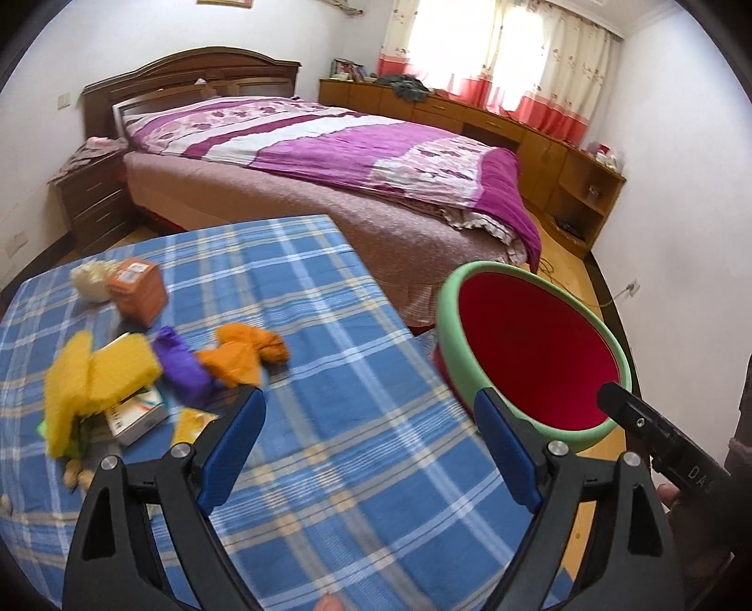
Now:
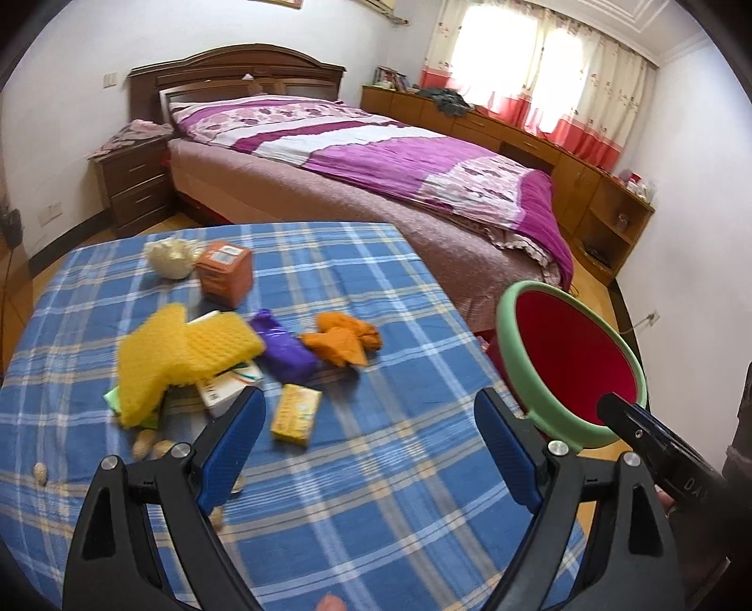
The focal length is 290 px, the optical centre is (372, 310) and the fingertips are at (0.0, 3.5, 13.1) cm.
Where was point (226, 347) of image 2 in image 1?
[125, 373]
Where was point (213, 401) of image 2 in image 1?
[118, 430]
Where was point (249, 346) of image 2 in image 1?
[146, 370]
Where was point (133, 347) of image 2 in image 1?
[53, 379]
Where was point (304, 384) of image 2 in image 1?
[204, 407]
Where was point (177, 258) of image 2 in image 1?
[98, 281]
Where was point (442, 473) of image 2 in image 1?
[362, 505]
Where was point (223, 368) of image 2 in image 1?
[126, 395]
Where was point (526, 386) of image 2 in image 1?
[471, 387]
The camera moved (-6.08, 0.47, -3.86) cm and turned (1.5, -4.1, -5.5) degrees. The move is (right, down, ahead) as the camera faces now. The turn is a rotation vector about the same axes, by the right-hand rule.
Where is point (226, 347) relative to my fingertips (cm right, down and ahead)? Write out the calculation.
In image 1: (125, 373)
Lens distortion: too large to triangulate
Depth by eye ~ 19.6 cm
Right of the camera ~ -10.9 cm
Down from the camera ~ 2.7 cm
Offset = (right, down, depth) - fingertips = (-10.9, 2.7, 19.6) - (0.0, 3.5, 13.1) = (-10.9, -0.8, 6.5) cm
If I closed now, would that point be between the fingertips? no
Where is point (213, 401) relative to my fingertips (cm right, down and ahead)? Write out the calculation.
In image 1: (118, 430)
Lens distortion: too large to triangulate
Depth by eye ~ 17.9 cm
Right of the camera ~ -11.5 cm
Down from the camera ~ 6.6 cm
Offset = (right, down, depth) - fingertips = (-11.5, 6.6, 17.9) - (0.0, 3.5, 13.1) = (-11.5, 3.1, 4.8) cm
If I closed now, would that point be between the fingertips? no
